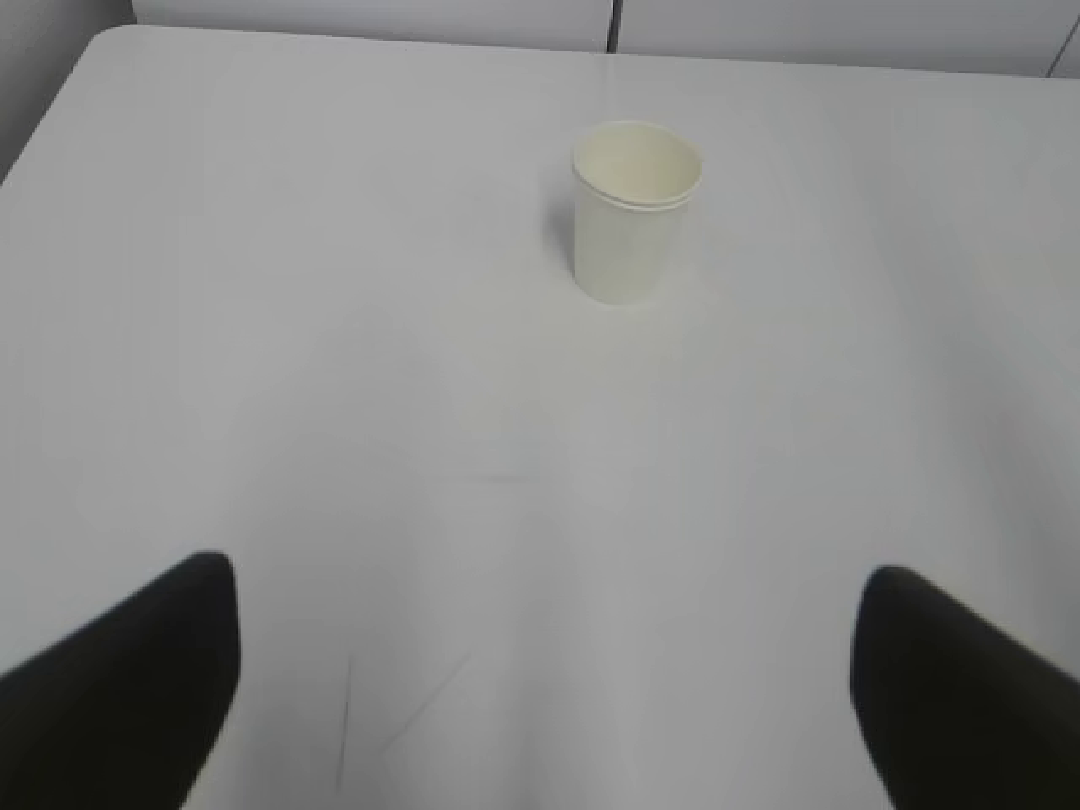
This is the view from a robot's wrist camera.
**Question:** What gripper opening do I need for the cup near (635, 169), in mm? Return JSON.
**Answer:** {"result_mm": 55}

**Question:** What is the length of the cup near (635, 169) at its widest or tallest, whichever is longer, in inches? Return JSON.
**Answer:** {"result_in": 3.8}

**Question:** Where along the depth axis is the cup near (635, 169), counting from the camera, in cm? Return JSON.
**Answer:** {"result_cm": 46.4}

